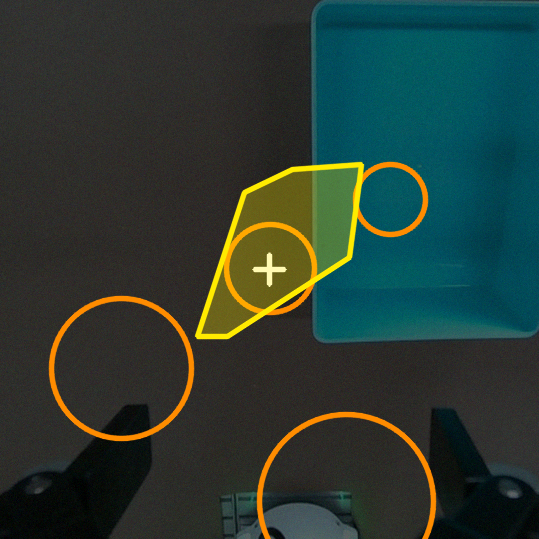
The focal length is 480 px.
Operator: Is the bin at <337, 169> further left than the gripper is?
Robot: Nope.
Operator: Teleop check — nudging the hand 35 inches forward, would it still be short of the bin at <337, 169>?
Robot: Nope.
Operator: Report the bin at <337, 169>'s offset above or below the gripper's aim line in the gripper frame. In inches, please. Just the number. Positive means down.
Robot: -3.9
